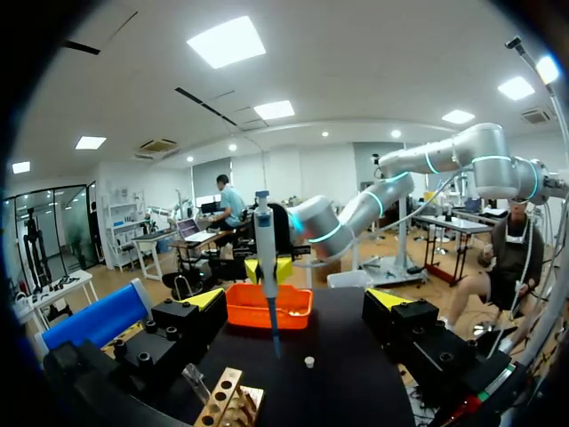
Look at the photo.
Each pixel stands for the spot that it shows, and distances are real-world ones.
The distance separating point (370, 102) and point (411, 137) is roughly 8.4 feet.
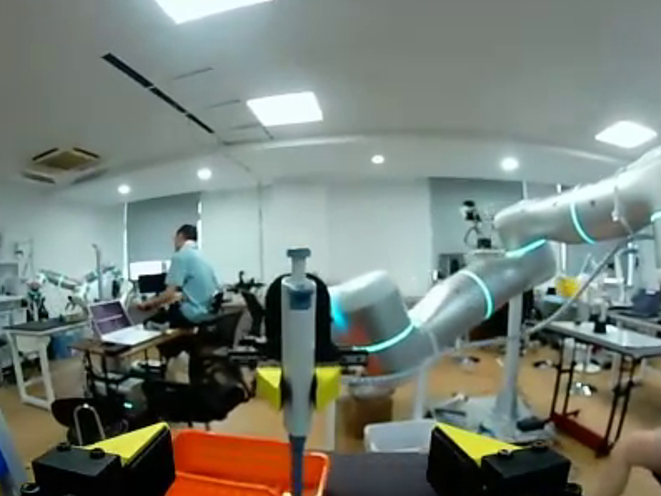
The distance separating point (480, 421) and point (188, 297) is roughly 7.4 feet.
